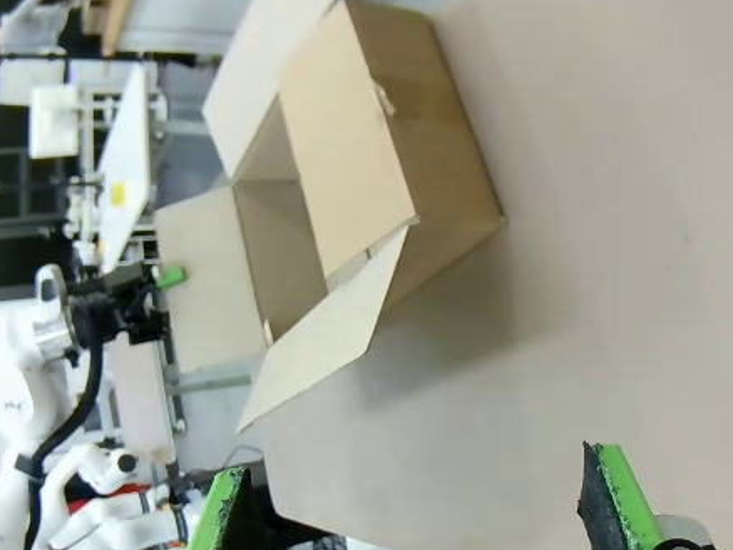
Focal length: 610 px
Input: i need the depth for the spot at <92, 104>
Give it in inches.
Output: Approximately 134.0 inches.
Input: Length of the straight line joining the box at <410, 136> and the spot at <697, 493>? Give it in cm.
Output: approx 36.3 centimetres
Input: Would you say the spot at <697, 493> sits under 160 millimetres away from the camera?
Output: No.
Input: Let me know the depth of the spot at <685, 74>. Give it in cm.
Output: Roughly 37.5 centimetres from the viewpoint.
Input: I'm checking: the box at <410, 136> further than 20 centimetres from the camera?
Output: Yes.
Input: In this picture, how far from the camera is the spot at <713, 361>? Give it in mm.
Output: It's roughly 370 millimetres from the lens.
